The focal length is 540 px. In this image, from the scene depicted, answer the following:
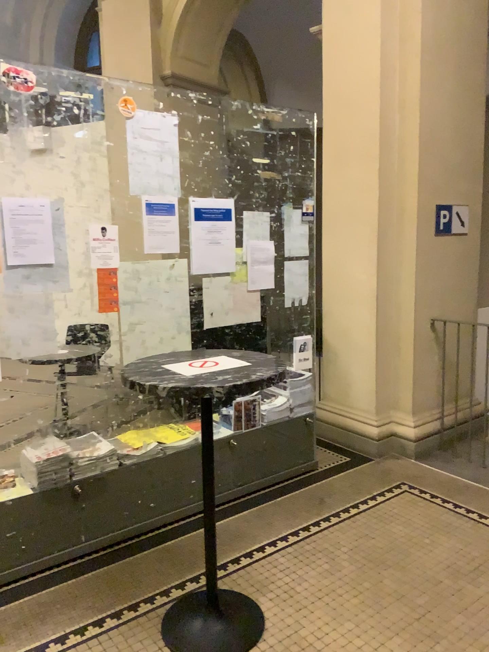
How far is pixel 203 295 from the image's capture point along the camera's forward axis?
312cm

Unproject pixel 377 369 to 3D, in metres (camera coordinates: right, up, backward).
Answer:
(0.99, -0.37, -3.99)

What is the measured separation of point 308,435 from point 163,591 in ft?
5.16

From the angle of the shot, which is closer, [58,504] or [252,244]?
[58,504]

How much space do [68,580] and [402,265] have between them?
2873mm

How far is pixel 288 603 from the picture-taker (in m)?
2.38

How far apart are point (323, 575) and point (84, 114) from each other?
2472 mm

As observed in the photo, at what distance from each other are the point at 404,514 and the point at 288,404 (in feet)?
3.21

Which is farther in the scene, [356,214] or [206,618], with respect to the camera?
[356,214]

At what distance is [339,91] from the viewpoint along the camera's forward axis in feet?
13.0

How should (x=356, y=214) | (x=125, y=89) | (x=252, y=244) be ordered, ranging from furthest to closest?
(x=356, y=214) → (x=252, y=244) → (x=125, y=89)

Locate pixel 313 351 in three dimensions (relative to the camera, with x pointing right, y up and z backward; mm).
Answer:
(554, -259, -4289)

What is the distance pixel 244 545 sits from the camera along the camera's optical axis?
2818 millimetres

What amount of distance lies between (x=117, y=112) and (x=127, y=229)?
0.58 m

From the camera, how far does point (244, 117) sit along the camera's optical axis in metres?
3.14

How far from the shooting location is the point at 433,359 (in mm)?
4145

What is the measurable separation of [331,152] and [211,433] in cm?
228

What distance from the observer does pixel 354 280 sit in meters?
4.04

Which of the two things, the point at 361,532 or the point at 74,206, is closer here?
the point at 74,206

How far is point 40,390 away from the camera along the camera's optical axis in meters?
2.60

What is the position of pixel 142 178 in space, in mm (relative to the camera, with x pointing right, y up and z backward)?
(-524, 730, -2805)

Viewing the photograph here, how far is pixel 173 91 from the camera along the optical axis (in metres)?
2.85

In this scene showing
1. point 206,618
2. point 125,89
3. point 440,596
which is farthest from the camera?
point 125,89
